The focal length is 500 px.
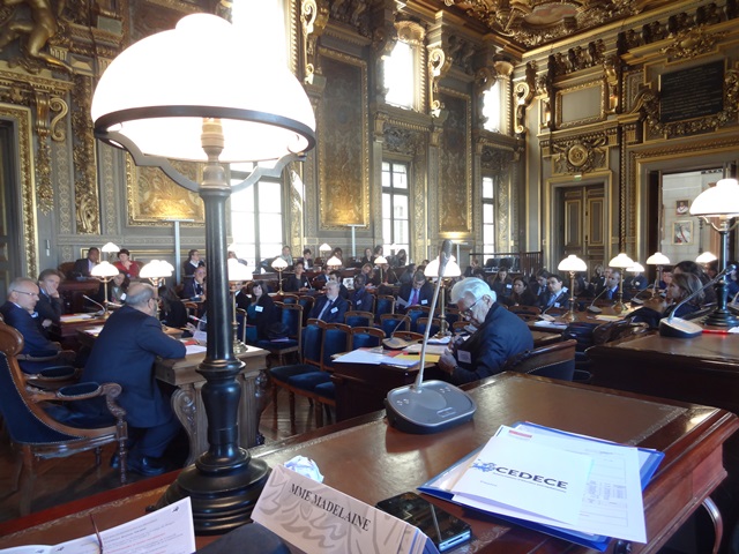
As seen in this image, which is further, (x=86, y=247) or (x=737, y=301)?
(x=86, y=247)

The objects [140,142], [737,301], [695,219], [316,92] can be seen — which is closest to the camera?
[140,142]

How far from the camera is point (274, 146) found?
1067 millimetres

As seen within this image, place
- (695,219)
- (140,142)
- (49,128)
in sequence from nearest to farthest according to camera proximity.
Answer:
(140,142)
(49,128)
(695,219)

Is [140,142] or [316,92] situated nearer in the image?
[140,142]

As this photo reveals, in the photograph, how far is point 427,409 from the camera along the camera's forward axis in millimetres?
1170

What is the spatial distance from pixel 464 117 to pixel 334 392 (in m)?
12.3

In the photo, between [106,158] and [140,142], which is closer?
[140,142]

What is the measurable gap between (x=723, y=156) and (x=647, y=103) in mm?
2206

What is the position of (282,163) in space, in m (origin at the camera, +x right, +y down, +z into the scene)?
(-0.18, -0.24, 1.04)

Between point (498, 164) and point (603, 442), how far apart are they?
15.2 m

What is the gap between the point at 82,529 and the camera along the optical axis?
78 centimetres

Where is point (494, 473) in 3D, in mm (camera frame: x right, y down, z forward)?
(220, 346, 886)

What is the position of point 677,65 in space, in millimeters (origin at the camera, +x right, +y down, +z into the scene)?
(7386, -5085, 12086)

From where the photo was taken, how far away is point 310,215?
10812mm

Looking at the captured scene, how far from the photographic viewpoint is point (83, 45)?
8.16 m

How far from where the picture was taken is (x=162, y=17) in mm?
9000

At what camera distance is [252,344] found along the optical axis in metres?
5.39

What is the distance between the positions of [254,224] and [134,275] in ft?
10.1

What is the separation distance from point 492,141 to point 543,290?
8.49 m

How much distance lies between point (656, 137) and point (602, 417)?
13604 mm

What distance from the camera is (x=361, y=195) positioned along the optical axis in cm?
1166

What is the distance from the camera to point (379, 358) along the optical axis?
2.84 metres
